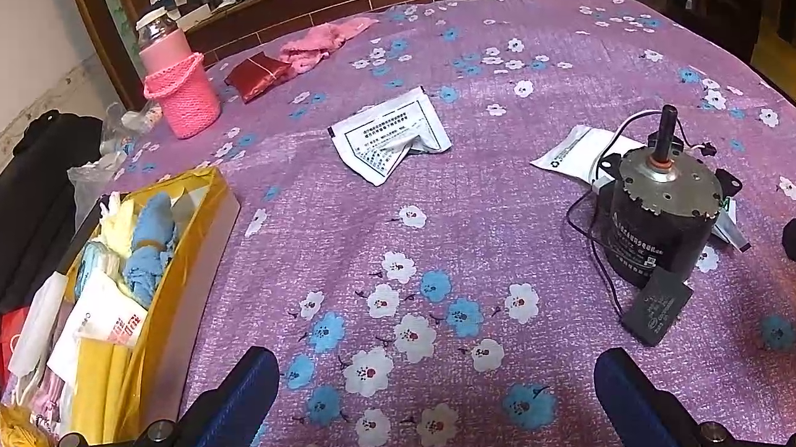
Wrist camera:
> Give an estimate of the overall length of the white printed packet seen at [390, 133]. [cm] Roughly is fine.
I'd say 8 cm.
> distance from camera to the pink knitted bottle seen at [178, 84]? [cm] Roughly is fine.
Somewhere near 37 cm.
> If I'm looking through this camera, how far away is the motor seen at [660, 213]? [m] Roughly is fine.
About 0.14 m.
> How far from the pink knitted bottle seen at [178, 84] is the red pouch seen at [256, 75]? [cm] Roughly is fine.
Around 13 cm.
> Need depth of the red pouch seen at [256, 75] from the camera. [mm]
Looks like 470 mm.
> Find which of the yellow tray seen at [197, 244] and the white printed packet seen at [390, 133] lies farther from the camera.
The white printed packet is more distant.
